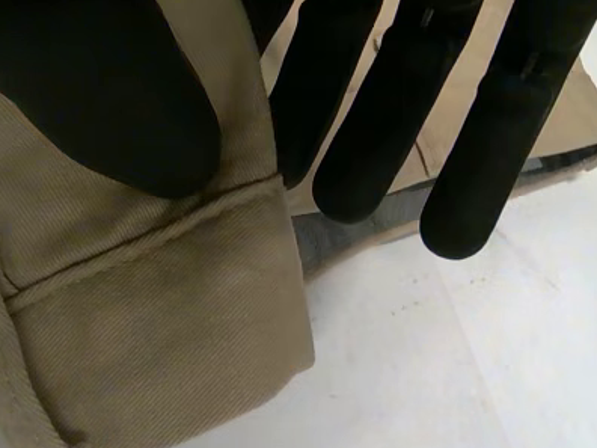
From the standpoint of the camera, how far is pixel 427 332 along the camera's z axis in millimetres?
217

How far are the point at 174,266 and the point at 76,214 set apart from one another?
0.79 inches

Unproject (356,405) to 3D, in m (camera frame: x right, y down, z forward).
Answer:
(0.018, 0.057, 0.188)

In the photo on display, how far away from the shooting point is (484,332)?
0.235m

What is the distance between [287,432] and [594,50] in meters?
0.339

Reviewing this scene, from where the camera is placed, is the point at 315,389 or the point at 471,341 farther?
the point at 471,341

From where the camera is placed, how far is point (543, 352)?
0.252 m

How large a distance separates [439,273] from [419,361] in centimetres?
3.8

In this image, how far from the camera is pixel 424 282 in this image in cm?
22.5

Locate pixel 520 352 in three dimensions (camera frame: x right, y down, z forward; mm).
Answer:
(90, 52, 243)

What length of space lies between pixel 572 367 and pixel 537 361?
24 mm

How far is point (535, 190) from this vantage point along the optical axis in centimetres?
29.1

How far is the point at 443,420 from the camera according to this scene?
0.207 metres

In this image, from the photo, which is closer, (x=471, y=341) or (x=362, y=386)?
(x=362, y=386)

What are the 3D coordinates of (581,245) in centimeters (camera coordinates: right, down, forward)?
(13.9, 1.1, 29.8)

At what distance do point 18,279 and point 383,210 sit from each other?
146 millimetres

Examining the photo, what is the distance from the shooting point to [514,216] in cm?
27.3

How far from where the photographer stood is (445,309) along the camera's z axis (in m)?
0.226

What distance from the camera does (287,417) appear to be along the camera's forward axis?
17.2 centimetres
